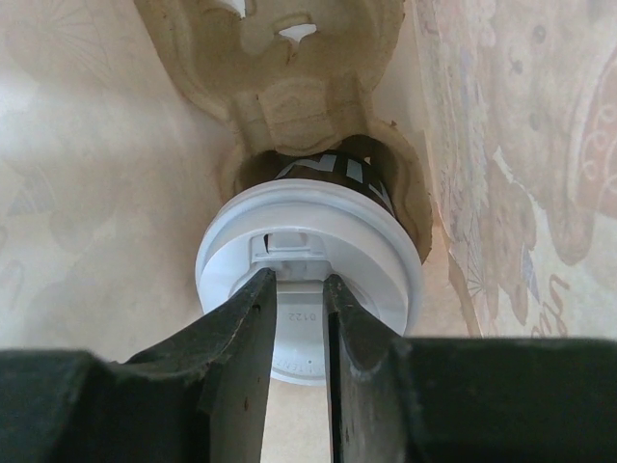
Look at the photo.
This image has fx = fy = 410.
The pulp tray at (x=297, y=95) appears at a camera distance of 0.272 m.
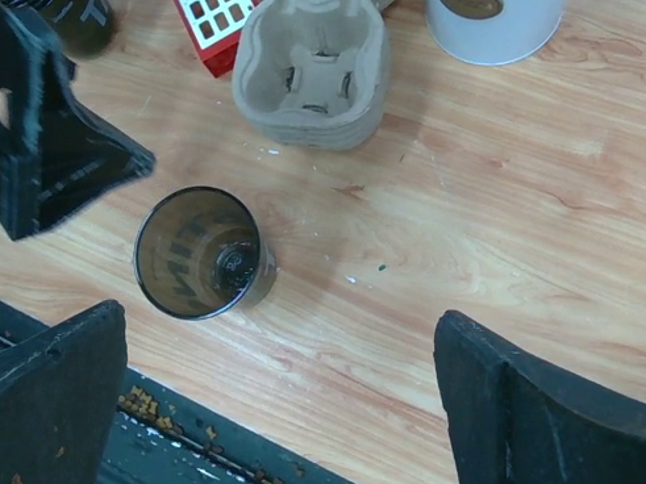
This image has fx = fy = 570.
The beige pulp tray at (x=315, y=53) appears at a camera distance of 0.435 m.
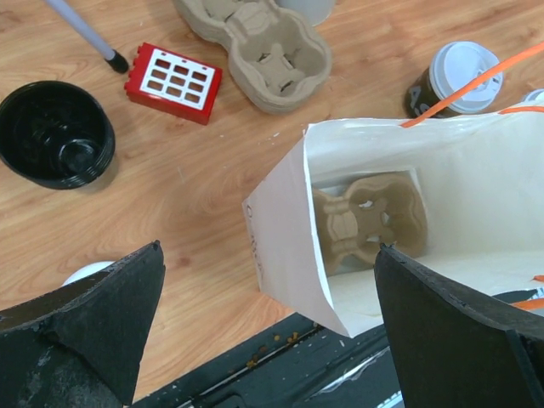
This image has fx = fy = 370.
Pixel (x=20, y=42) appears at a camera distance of 0.426 m.
